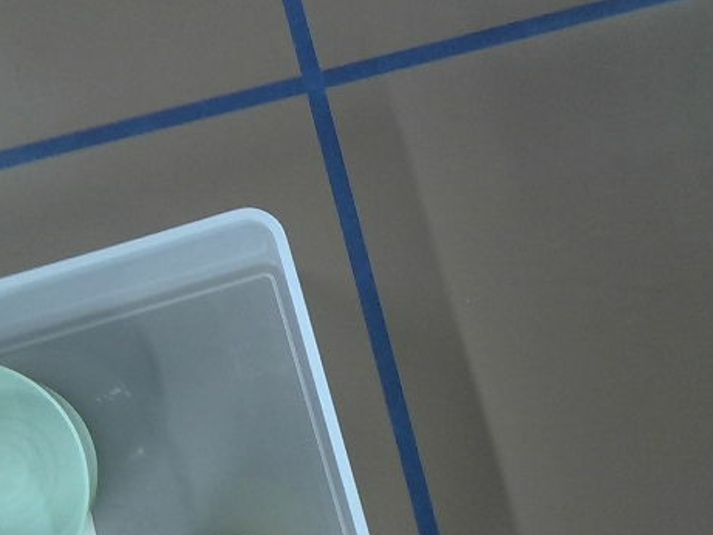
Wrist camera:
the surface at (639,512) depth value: 36.5 cm.
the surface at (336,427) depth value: 26.8 cm.
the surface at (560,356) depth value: 37.1 cm.
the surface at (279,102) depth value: 37.9 cm.
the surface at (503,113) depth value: 38.1 cm.
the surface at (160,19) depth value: 38.1 cm.
